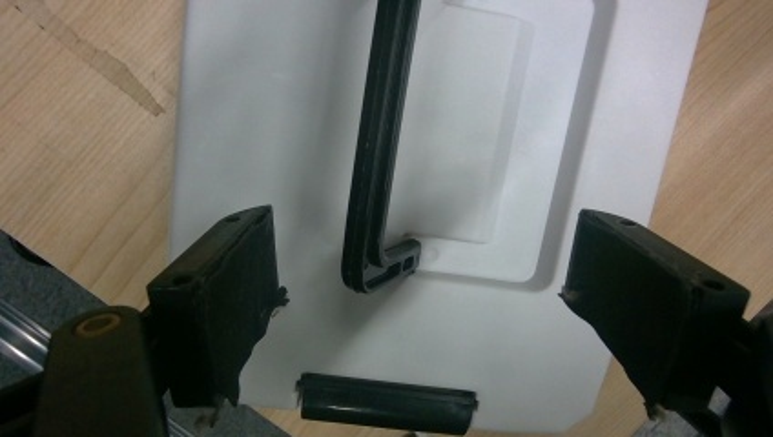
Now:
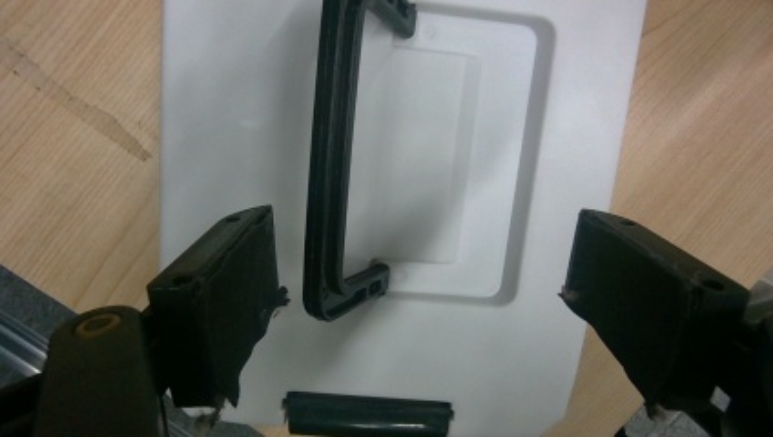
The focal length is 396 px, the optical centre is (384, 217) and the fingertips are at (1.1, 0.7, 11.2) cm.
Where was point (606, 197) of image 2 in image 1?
[654, 181]
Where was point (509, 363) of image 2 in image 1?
[539, 353]
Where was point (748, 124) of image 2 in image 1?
out of view
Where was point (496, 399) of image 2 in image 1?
[523, 391]
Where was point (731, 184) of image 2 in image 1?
out of view
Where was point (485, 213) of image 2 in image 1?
[526, 192]
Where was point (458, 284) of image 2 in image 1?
[492, 267]
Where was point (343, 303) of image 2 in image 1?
[379, 276]
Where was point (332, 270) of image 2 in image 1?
[376, 236]
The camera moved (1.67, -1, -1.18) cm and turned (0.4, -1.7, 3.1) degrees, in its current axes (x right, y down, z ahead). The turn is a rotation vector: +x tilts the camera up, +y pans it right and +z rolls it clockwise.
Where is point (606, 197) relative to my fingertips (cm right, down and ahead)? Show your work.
Match in image 1: (654, 181)
Lens distortion: small
Corrected for the turn = (654, 181) rotated by (-0.4, 1.7, -3.1) degrees = (669, 168)
Shift in x = 669 - 606 = 63 px
Pixels from centre = 669 - 384 = 285 px
Depth = (focal length × move right - pixels from centre × move ahead) / shift = (396 × 1.67 - 285 × (-1.18)) / 63 = (661.32 - (-336.3)) / 63 = 997.62 / 63 = 15.8 cm
Right of the camera = (x - centre x) × depth / focal length = (606 - 384) × 15.8 / 396 = 8.9 cm
Down from the camera = (y - centre y) × depth / focal length = (197 - 217) × 15.8 / 396 = -0.8 cm
From the fingertips = (right, down, depth) - fingertips = (8.9, -0.8, 15.8) - (1.1, 0.7, 11.2) = (7.8, -1.5, 4.6) cm
If I closed now, would that point be between the fingertips? no
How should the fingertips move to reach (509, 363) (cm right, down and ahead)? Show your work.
Match in image 1: (539, 353)
Lens distortion: small
Corrected for the turn = (539, 353) rotated by (-0.4, 1.7, -3.1) degrees = (560, 349)
Shift in x = 560 - 509 = 51 px
Pixels from centre = 560 - 384 = 176 px
Depth = (focal length × move right - pixels from centre × move ahead) / shift = (396 × 1.67 - 176 × (-1.18)) / 51 = (661.32 - (-207.68)) / 51 = 869 / 51 = 17.0 cm
Right of the camera = (x - centre x) × depth / focal length = (509 - 384) × 17.0 / 396 = 5.4 cm
Down from the camera = (y - centre y) × depth / focal length = (363 - 217) × 17.0 / 396 = 6.3 cm
From the fingertips = (right, down, depth) - fingertips = (5.4, 6.3, 17.0) - (1.1, 0.7, 11.2) = (4.3, 5.6, 5.8) cm
If I closed now, would that point be between the fingertips? no
